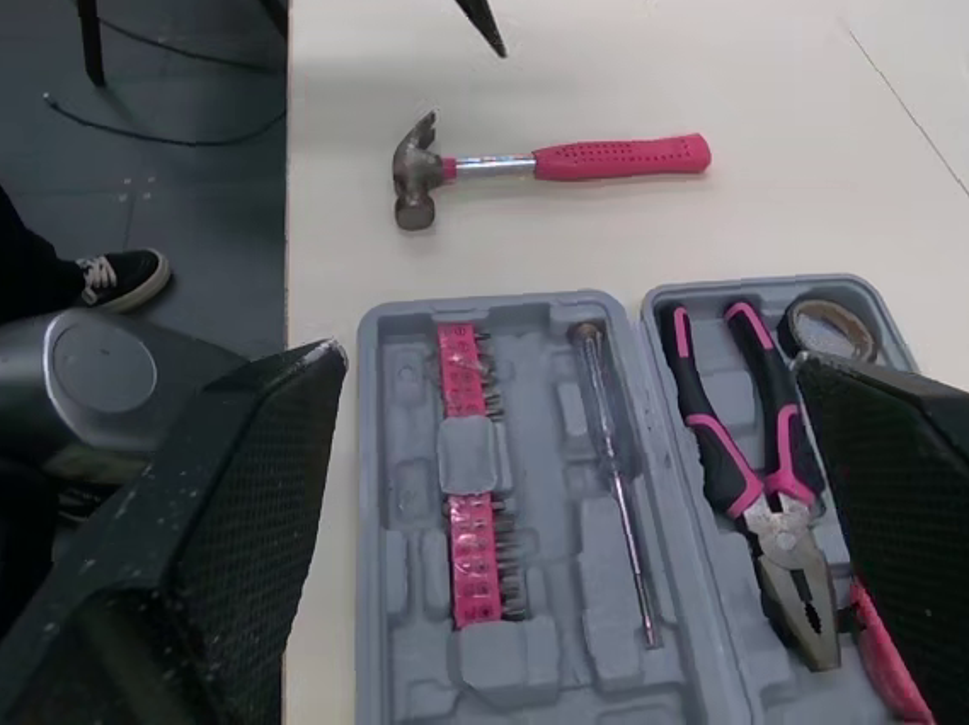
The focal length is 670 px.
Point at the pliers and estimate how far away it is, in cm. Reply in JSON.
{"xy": [767, 508], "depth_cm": 25.7}
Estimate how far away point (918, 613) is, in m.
0.07
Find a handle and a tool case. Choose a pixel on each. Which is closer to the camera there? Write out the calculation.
Handle: pixel (687, 155), depth ≈ 37.3 cm
Tool case: pixel (574, 664), depth ≈ 22.8 cm
Depths: 22.8 < 37.3
Answer: tool case
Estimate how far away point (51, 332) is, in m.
0.34
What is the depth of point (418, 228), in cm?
34.4
